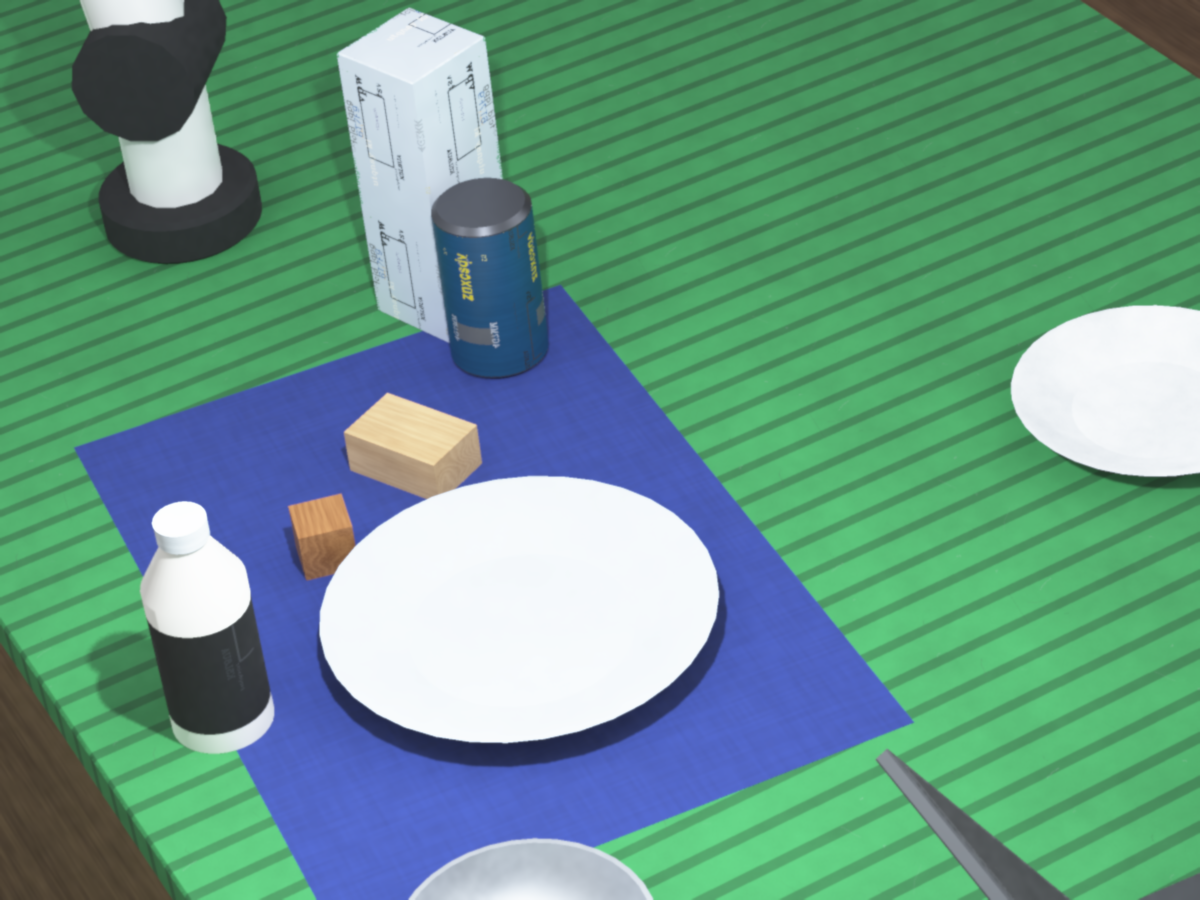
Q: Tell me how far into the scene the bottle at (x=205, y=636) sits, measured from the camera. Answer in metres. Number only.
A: 1.77
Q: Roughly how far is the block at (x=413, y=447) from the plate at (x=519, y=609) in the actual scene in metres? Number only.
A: 0.15
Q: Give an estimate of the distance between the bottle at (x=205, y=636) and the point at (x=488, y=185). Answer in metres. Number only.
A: 0.42
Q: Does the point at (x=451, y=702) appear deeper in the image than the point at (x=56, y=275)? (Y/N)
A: N
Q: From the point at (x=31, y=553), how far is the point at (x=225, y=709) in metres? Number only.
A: 0.25
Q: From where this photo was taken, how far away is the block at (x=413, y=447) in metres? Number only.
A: 1.98
